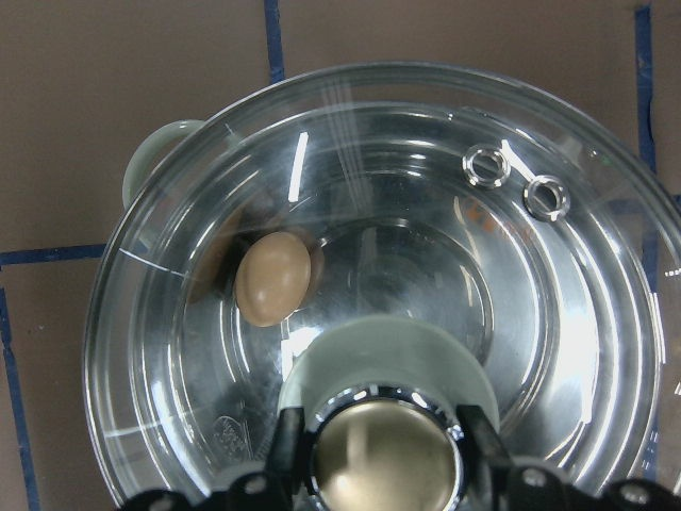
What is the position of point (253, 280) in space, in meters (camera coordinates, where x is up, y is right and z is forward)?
(-0.014, -0.050, 0.278)

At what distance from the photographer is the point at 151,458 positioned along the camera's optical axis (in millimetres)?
220

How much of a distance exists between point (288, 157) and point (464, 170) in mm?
84

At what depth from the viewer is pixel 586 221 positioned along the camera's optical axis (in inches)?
8.28

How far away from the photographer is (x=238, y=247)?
0.886 ft

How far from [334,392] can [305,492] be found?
2.8 cm

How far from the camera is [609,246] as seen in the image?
207 millimetres

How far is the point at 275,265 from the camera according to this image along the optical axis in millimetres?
280

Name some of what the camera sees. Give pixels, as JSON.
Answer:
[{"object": "glass", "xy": [272, 278]}]

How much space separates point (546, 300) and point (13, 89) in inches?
15.66

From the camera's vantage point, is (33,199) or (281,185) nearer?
(281,185)

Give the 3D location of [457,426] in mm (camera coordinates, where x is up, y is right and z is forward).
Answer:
(-47, 31, 135)

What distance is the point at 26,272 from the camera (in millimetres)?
382

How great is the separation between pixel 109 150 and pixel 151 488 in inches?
9.81

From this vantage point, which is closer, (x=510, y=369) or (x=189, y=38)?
(x=510, y=369)

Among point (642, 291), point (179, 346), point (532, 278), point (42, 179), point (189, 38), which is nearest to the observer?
point (642, 291)

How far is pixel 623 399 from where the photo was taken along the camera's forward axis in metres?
0.210

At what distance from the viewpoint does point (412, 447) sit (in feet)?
0.432
